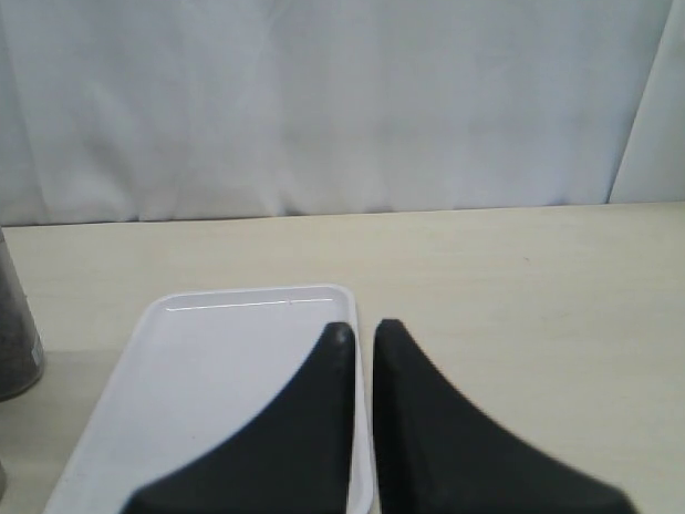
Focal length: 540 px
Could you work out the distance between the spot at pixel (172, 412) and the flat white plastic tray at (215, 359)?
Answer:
6.3 centimetres
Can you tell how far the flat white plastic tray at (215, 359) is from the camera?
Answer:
46.6 centimetres
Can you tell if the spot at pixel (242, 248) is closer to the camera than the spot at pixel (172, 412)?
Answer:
no
